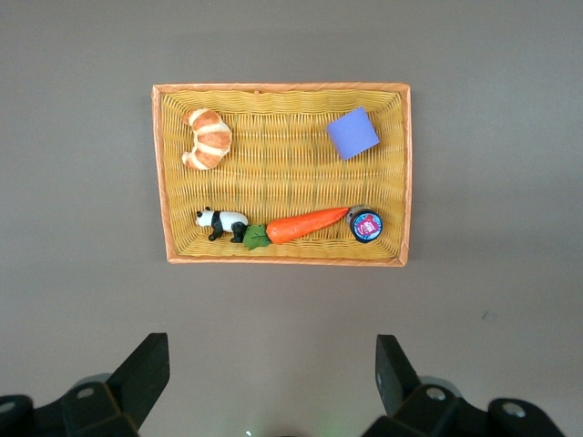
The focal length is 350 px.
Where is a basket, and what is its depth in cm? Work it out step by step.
Position in the image: (282, 170)
Endpoints: (158, 174), (411, 174)
Size in pixels = 411 - 158 = 253 px
True size ~ 39.8 cm
Depth = focal length * true size / size in pixels = 350 * 39.8 / 253 = 55.1 cm
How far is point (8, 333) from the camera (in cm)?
68.7
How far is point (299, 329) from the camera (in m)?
0.662
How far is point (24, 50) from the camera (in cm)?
59.9
